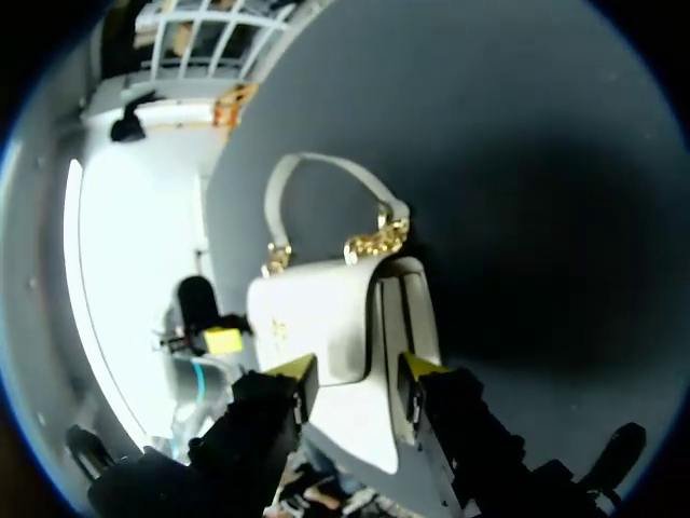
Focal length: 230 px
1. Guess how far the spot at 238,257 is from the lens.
17 inches or so.
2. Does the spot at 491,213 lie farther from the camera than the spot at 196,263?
No
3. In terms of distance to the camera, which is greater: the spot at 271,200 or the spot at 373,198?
I think the spot at 271,200.
